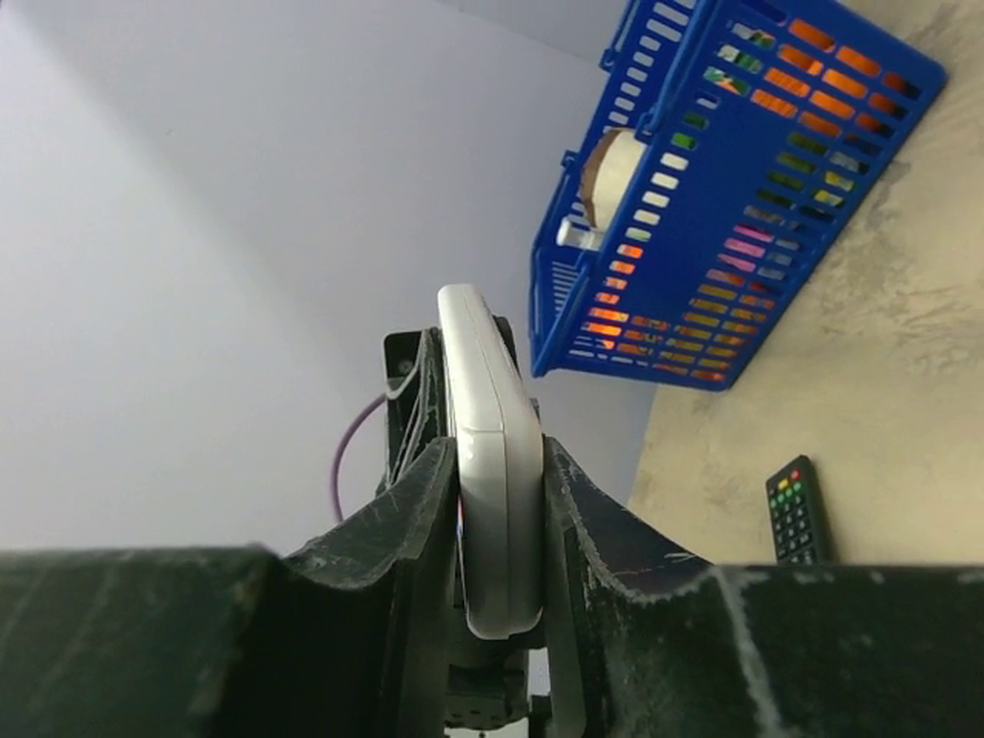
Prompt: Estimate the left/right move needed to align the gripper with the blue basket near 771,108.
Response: right 20.0 centimetres

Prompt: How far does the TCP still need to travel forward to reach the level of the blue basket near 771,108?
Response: 36.0 centimetres

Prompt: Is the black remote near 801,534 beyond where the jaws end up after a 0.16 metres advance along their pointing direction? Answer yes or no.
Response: no

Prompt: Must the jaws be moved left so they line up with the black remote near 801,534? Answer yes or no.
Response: no

